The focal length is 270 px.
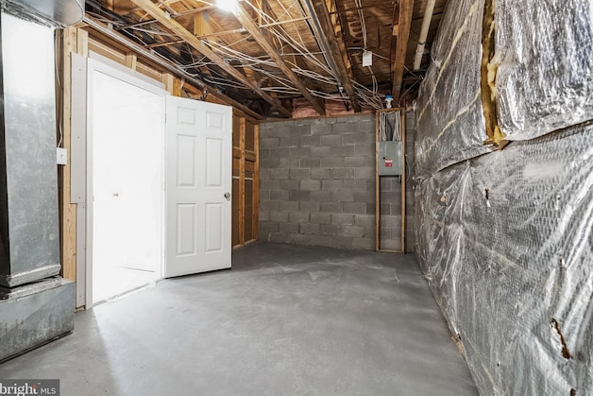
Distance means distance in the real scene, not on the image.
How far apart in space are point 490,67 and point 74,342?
2.63 meters

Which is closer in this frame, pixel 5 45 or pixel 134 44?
pixel 5 45

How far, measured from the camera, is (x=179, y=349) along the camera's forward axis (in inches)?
63.9

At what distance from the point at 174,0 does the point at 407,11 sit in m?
1.75

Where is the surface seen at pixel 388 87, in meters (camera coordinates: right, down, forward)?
(1.37, -1.64, 4.08)

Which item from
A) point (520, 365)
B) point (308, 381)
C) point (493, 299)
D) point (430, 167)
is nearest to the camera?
point (520, 365)

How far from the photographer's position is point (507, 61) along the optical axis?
3.25ft

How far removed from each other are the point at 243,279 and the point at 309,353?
1446 mm

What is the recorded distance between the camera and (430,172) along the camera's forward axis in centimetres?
264

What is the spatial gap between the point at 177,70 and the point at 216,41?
0.54m

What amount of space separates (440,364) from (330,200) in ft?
10.3

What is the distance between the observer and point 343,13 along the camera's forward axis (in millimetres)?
2475

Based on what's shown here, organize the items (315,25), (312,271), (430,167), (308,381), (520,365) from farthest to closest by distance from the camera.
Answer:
(312,271), (430,167), (315,25), (308,381), (520,365)

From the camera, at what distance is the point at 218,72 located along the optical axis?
354 cm

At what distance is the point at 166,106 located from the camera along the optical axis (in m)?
2.88

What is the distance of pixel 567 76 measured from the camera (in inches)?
26.1

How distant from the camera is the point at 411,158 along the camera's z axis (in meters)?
4.03

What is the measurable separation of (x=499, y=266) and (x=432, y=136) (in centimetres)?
168

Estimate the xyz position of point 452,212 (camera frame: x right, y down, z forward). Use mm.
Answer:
(1049, 96, 1843)

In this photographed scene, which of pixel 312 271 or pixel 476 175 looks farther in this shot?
pixel 312 271

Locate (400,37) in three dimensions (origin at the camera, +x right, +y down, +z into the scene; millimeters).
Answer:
(879, -1353, 2320)

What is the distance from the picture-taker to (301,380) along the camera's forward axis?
137cm
